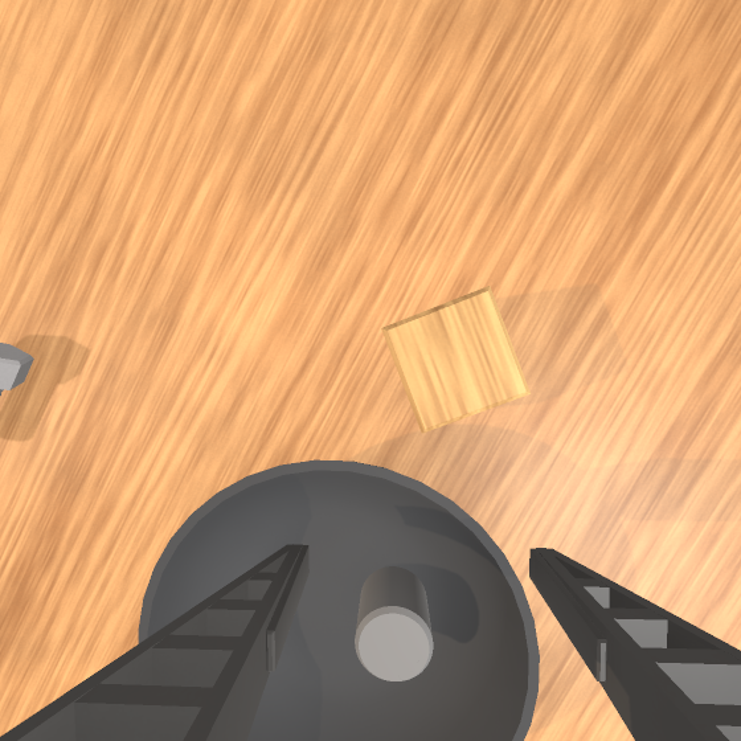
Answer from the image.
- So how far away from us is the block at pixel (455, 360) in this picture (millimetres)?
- It's roughly 96mm from the lens.
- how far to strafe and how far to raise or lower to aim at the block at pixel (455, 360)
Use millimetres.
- Shift 10mm right and 58mm up.
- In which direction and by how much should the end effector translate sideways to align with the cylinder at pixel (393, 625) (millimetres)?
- 7mm left or so.
